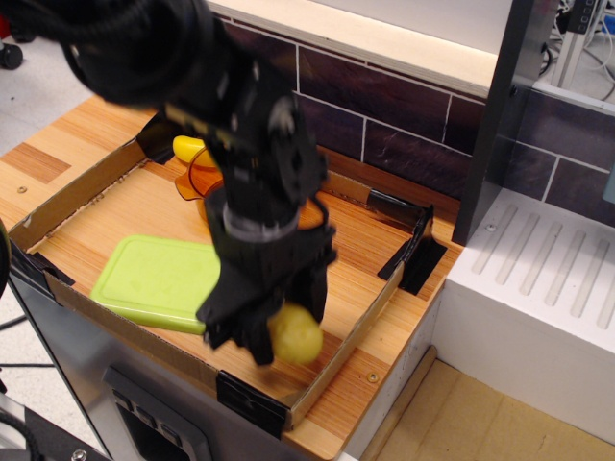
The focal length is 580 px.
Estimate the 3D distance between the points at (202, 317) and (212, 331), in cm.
1.3
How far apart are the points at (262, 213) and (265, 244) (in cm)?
1.7
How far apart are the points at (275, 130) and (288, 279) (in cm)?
11.1
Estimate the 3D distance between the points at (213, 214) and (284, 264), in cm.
4.8
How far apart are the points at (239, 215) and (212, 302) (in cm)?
5.5
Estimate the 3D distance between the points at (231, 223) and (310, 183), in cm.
4.6
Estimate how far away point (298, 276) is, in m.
0.356
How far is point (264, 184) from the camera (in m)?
0.273
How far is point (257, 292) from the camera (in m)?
0.326
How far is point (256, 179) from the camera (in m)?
0.273
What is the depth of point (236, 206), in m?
0.297
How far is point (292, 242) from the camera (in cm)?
32.1
